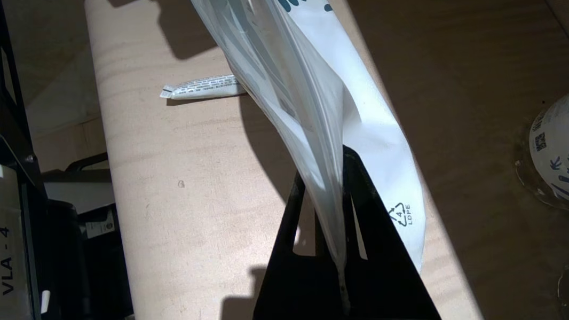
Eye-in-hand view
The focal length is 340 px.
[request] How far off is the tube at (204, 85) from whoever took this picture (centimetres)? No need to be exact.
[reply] It's 24 cm away.
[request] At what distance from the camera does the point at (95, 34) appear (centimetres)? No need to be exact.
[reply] Somewhere near 28 cm.
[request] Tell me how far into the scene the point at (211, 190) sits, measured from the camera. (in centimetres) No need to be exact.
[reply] I'd say 23 cm.
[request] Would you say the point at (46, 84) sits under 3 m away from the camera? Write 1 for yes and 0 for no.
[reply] 1
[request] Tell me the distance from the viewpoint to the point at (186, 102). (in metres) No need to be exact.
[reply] It's 0.25 m away.
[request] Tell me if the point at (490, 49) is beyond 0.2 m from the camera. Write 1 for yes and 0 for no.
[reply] 1
